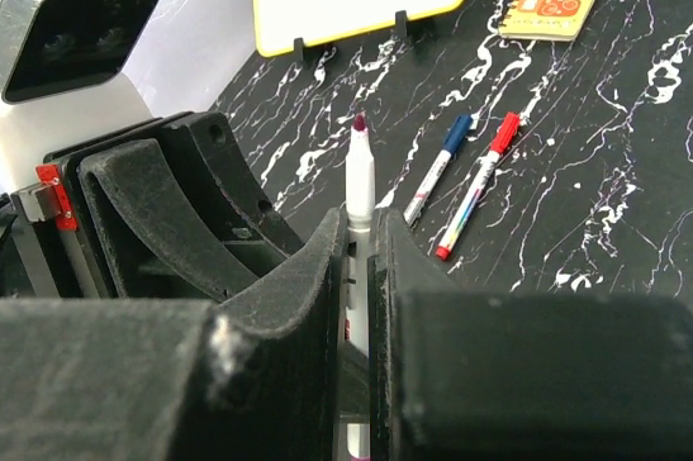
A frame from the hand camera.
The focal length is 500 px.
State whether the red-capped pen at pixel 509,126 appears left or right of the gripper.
right

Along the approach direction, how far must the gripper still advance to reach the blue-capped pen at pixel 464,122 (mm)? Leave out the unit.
232

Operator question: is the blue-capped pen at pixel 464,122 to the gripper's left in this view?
no

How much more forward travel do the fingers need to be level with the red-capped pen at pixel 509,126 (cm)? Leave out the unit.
20.8

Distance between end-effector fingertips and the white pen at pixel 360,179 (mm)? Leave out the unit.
14

